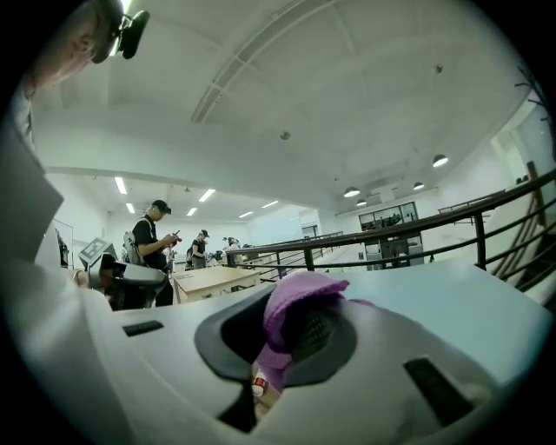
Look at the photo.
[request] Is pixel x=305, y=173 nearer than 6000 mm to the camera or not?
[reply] yes
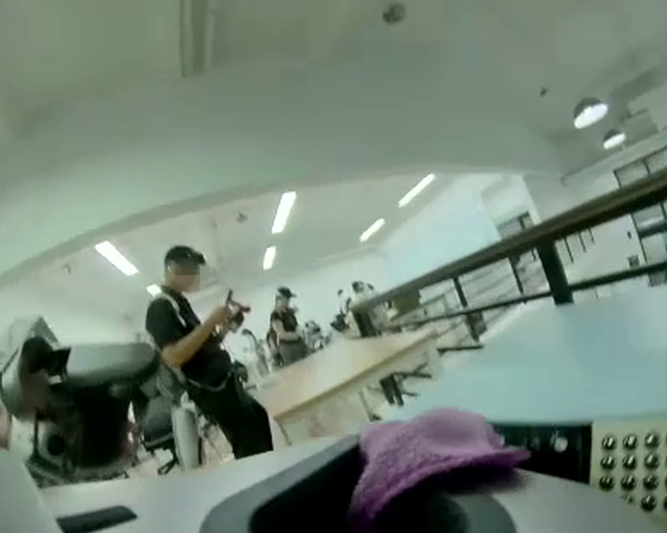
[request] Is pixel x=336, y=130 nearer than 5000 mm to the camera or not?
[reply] yes
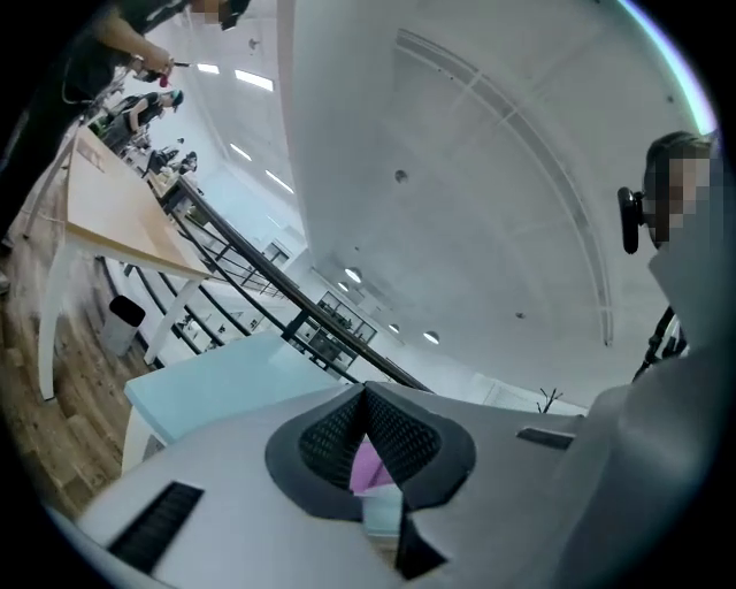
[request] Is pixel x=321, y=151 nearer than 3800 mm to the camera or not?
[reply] yes
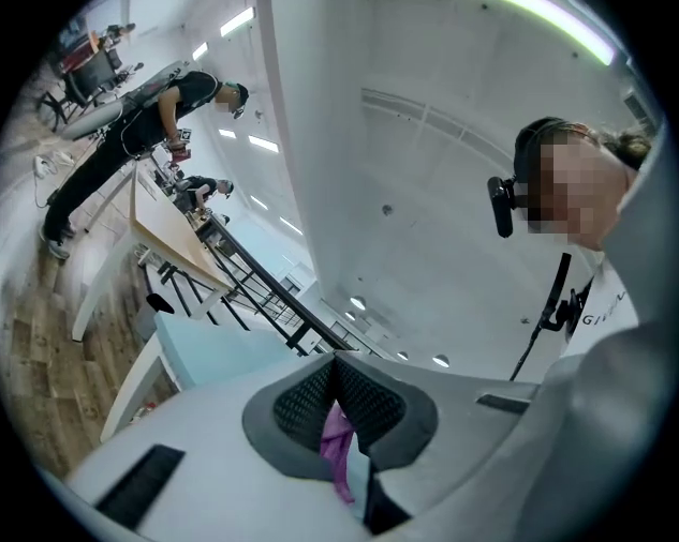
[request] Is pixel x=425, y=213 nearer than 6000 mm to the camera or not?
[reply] yes
